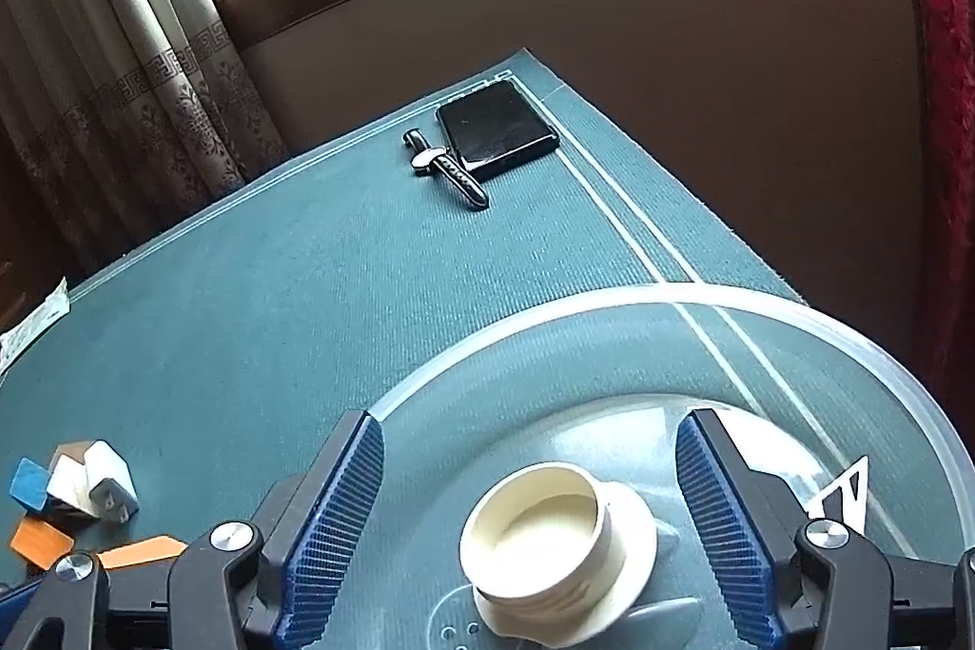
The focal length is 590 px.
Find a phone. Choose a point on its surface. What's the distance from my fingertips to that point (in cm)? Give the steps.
Where the fingertips would meet: at (539, 428), depth ~ 12.9 cm
Phone: at (495, 130), depth ~ 45.4 cm
Ahead = object depth - fingertip depth = 45.4 - 12.9 = 32.5 cm
Right of the fingertips ~ -3.2 cm
Down from the fingertips ~ -14.4 cm
Distance = sqrt(ahead**2 + right**2 + down**2) = sqrt(32.5**2 + (-3.2)**2 + (-14.4)**2) = 35.7 cm
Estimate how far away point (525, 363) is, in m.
0.23
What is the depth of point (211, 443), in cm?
29.0
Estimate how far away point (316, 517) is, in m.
0.08
